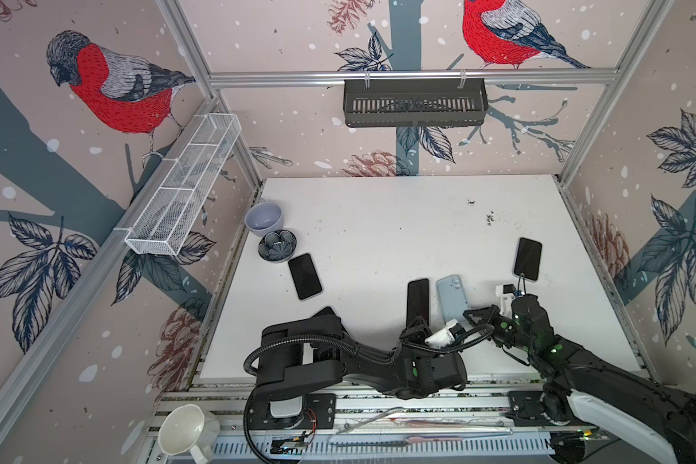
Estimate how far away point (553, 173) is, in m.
1.29
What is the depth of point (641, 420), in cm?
49.8
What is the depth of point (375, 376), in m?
0.52
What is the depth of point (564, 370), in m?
0.61
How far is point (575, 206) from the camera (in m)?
1.23
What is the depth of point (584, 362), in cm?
59.1
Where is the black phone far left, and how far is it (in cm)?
(308, 284), 95.8 cm
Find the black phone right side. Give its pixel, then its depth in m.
(530, 254), 1.035 m
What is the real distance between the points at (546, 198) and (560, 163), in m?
0.17
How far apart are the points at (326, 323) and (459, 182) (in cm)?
87.7
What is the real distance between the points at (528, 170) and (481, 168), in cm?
18.5
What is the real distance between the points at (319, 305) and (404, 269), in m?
0.27
